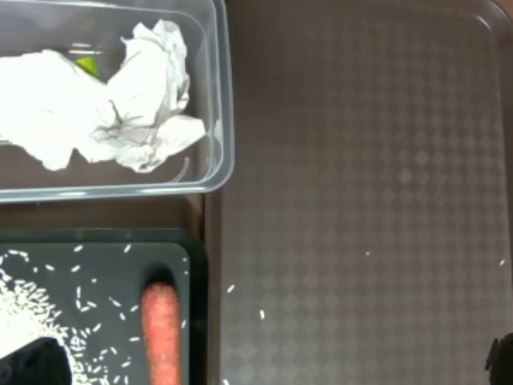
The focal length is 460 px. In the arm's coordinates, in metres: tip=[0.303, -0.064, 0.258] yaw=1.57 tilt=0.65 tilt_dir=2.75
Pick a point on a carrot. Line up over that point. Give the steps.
Carrot: pixel (157, 300)
Spot straight below the gripper: (175, 288)
Error right in the picture ~ -0.014 m
Error up in the picture ~ -0.007 m
Picture right, in the arm's axes = (cos(yaw), sin(yaw)) = (cos(1.57), sin(1.57)) = (0.001, 1.000)
Picture up, in the arm's axes = (-sin(yaw), cos(yaw)) = (-1.000, 0.001)
Move = error right * picture right + error up * picture up = -0.014 * (0.001, 1.000) + (-0.007) * (-1.000, 0.001) = (0.007, -0.014) m
Target = tip + move = (0.303, -0.064) + (0.007, -0.014) = (0.310, -0.078) m
Length of the move = sqrt(0.007**2 + (-0.014)**2) = 0.016 m
Lined up already (within 0.02 m)? 0.016 < 0.02, so yes
